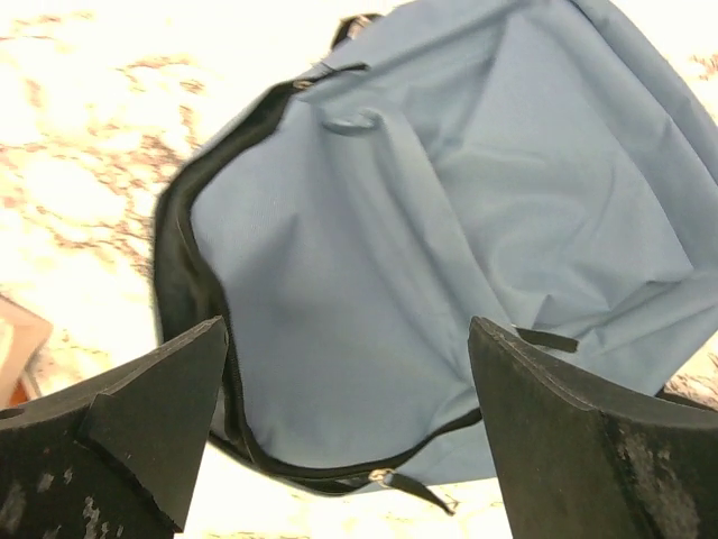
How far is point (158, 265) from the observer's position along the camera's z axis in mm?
312

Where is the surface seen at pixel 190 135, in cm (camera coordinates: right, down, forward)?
(-17.0, -13.5, 43.0)

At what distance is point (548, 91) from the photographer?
1.050 feet

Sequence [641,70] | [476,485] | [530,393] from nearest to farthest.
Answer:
1. [530,393]
2. [641,70]
3. [476,485]

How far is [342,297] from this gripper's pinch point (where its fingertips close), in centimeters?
19.1

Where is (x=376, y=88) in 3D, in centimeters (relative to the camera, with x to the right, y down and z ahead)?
(1.1, -14.6, 34.6)

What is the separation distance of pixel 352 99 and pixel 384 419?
0.249 metres

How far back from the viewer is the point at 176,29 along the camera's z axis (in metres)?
0.445

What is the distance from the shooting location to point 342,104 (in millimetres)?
346

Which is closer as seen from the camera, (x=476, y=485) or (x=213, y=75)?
(x=476, y=485)

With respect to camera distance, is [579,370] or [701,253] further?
[701,253]

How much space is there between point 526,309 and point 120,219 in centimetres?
38.4

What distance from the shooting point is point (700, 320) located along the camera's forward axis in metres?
0.320

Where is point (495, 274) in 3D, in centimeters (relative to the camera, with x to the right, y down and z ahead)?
(9.9, 0.1, 32.7)

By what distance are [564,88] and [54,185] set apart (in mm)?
482

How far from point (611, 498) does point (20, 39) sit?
638mm

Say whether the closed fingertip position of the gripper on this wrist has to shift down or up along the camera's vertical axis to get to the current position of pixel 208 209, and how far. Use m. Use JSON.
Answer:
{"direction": "up", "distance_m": 0.064}

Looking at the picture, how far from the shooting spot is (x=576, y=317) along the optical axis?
0.327m

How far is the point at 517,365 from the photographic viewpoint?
0.333ft

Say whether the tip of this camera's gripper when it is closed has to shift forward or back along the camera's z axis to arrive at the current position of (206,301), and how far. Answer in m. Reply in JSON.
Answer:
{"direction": "forward", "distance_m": 0.151}

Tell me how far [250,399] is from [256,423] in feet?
0.059

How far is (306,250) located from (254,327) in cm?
6.9

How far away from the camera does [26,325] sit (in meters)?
0.401

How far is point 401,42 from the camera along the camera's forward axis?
345mm

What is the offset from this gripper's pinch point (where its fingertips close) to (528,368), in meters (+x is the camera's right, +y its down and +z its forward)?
(0.042, 0.002, -0.053)

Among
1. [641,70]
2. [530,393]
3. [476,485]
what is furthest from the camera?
[476,485]

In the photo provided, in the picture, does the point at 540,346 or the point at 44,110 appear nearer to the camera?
the point at 540,346
